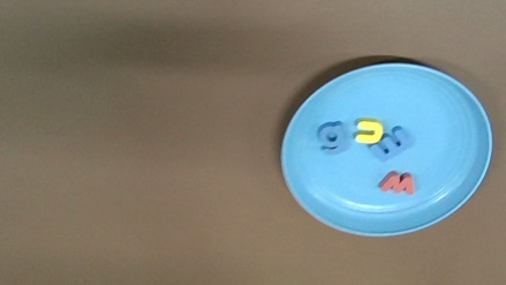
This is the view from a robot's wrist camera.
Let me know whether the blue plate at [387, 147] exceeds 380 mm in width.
No
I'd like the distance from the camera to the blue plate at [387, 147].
431 mm
